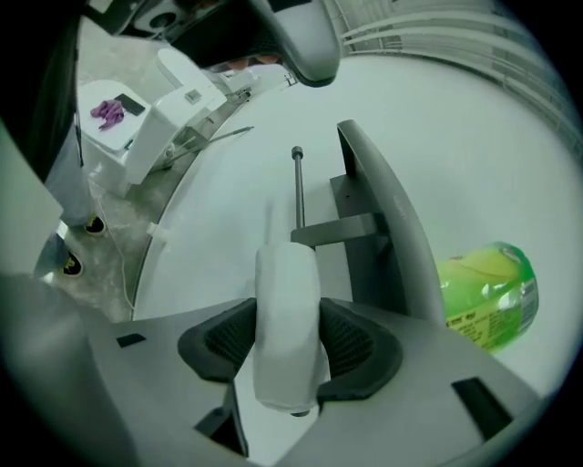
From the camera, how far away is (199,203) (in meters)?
0.457

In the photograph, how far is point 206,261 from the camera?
0.949 ft

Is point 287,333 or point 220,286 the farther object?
point 220,286

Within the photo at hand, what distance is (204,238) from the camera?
1.091 ft

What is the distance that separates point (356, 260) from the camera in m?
0.159

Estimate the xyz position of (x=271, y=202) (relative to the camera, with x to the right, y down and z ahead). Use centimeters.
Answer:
(-3.8, -5.8, 27.4)

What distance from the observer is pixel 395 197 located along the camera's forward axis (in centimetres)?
7.7

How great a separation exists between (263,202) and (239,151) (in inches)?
15.65

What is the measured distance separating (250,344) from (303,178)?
26.9 cm

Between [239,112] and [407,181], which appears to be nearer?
[407,181]

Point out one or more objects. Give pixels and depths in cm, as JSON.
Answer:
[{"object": "thin white old roll", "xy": [287, 329], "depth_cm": 7.4}]

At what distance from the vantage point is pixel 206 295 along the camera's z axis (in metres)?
0.244

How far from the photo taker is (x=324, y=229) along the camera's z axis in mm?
105

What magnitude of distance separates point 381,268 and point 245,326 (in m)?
0.150

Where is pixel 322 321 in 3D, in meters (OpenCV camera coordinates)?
(0.022, 0.063, 0.085)

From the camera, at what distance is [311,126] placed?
36.3 cm

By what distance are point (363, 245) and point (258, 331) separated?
0.487 feet

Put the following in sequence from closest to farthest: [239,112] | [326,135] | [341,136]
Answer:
[341,136] → [326,135] → [239,112]
